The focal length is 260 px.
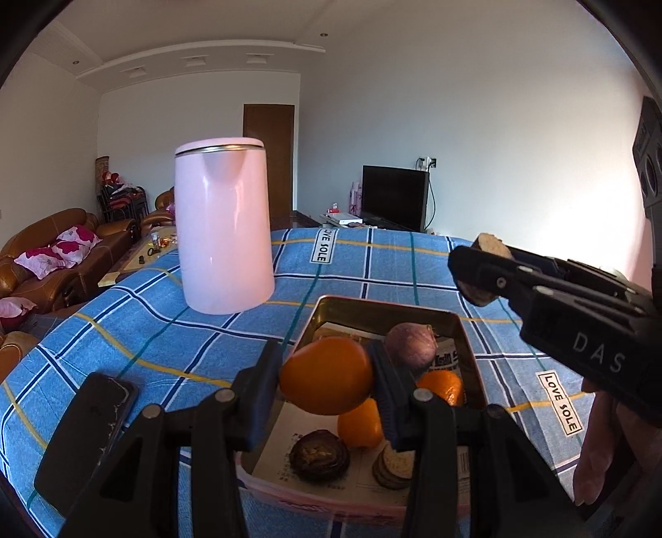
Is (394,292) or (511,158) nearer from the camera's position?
(394,292)

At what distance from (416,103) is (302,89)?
9.408 ft

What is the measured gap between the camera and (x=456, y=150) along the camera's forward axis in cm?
133.2

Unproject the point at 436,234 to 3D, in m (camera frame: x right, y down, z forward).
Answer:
(0.804, -0.347, 1.653)

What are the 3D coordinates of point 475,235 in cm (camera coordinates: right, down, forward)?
(95.4, -29.9, 136.9)

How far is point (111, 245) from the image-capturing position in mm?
1881

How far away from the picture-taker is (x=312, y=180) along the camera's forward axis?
3643 millimetres

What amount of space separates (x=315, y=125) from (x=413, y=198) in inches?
97.52

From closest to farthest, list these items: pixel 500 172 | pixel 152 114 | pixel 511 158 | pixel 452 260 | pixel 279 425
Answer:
pixel 452 260
pixel 279 425
pixel 511 158
pixel 500 172
pixel 152 114

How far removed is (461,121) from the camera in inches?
47.63

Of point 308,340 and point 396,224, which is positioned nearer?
point 308,340

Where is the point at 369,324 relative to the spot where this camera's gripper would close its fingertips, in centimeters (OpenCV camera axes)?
(5.0, 1.0, 13.8)

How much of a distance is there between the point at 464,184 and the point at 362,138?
135.7 cm

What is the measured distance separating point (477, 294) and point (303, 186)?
426.9 centimetres

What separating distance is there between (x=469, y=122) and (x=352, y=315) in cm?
164.5

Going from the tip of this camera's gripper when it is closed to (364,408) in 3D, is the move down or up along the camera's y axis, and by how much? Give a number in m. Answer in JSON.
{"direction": "down", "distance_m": 0.048}

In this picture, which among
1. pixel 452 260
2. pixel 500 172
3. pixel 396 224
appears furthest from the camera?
pixel 396 224

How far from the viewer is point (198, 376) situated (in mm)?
201

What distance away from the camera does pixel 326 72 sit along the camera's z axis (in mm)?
2593

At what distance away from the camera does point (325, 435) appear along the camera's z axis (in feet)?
0.467

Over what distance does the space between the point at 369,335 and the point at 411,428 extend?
0.680 feet

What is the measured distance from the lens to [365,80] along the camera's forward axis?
6.395 feet

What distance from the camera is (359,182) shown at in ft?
7.543

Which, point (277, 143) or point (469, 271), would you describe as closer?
point (469, 271)

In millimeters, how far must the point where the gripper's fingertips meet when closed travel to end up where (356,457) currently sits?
91

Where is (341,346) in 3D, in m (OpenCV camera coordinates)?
(0.007, 0.025, 0.099)

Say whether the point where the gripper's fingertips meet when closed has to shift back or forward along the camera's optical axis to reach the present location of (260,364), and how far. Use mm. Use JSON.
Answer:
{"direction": "back", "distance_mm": 35}
